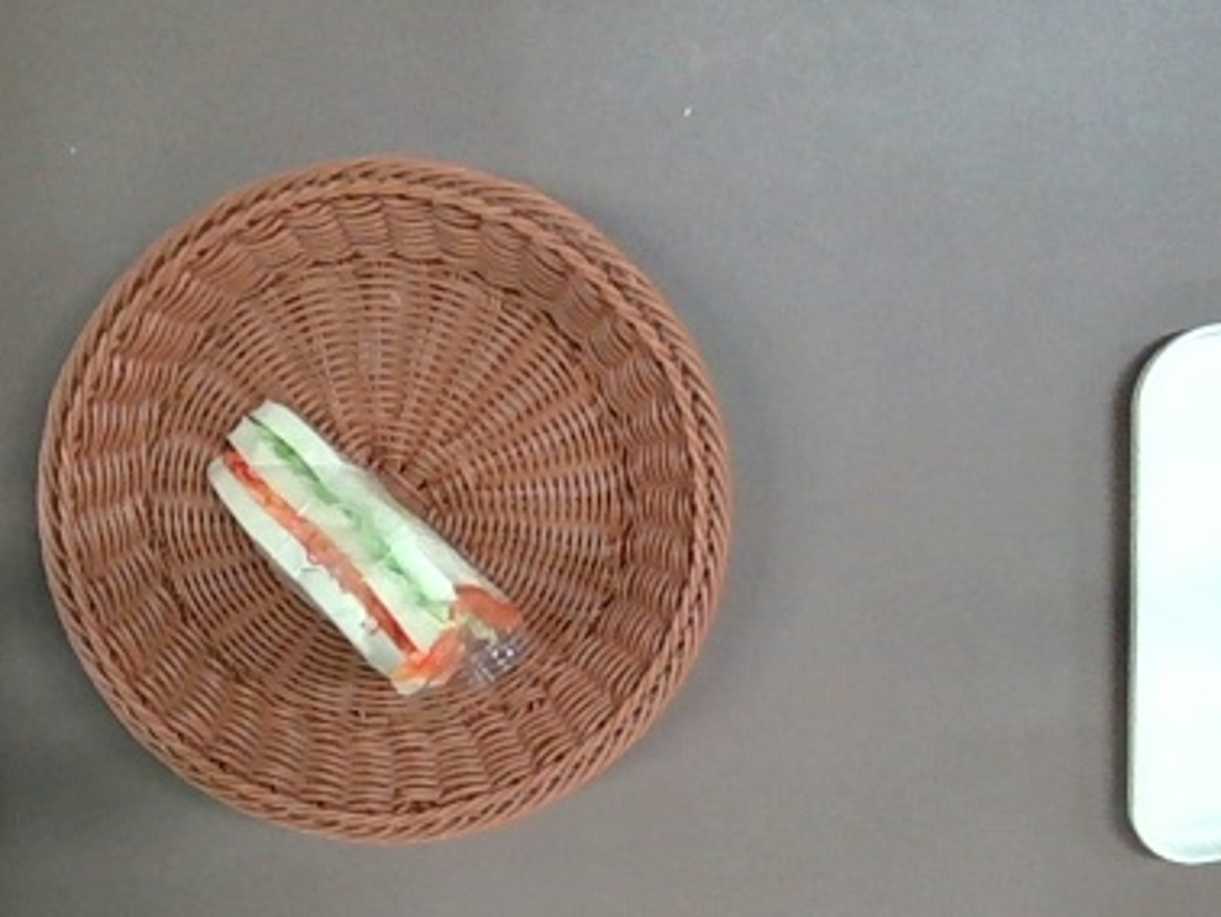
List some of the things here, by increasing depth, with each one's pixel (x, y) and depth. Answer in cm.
wrapped sandwich: [395, 589], 48.0 cm
round brown wicker basket: [463, 334], 54.8 cm

